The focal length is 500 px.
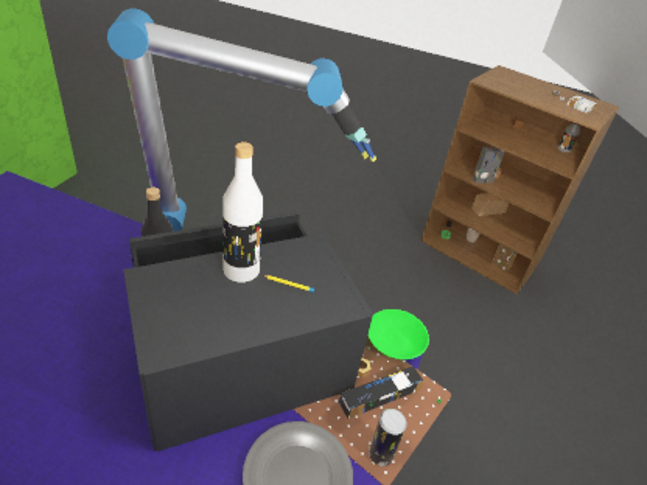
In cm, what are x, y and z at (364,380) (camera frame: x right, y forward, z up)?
(9.7, 121.0, -32.4)

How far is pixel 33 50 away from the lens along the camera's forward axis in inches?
90.70

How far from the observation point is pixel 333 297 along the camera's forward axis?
1043 millimetres

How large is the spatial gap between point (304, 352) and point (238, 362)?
13.4 cm

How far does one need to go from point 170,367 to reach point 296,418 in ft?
1.18

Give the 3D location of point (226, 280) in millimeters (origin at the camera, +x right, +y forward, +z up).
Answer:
(-202, 1044, -77)

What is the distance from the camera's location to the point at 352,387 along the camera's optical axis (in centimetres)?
117.7

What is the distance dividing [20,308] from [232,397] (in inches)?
25.07

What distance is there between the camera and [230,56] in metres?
1.07

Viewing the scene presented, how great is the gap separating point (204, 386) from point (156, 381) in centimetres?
9.7

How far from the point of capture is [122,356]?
118.4 cm

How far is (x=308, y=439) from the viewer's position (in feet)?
3.53

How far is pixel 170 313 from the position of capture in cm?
96.4

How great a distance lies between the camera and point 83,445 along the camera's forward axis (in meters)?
1.02

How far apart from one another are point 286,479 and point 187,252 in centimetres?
53.9

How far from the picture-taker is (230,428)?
3.545 ft

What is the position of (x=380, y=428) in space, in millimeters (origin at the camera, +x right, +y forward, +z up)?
(109, 990, -356)
